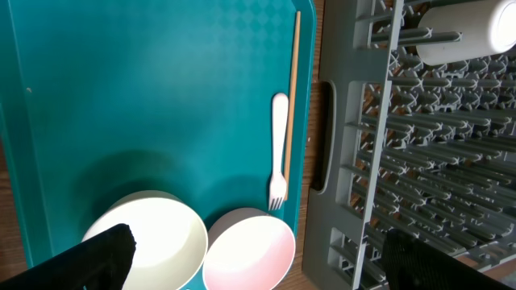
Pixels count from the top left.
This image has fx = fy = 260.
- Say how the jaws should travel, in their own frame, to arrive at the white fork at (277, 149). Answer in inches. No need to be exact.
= 1 right, then 3 down, then 9 forward
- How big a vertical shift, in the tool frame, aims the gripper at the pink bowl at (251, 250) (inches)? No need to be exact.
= 9 down
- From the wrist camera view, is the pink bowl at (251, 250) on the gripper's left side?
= Yep.
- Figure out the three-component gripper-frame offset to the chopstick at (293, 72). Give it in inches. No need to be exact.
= 2 right, then 0 up, then 10 forward
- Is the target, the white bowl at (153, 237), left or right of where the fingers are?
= left
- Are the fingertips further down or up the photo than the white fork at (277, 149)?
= Down.
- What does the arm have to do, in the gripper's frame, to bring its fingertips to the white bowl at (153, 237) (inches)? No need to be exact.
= 5 left, then 6 down, then 6 forward
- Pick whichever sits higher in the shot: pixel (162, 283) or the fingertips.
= The fingertips.
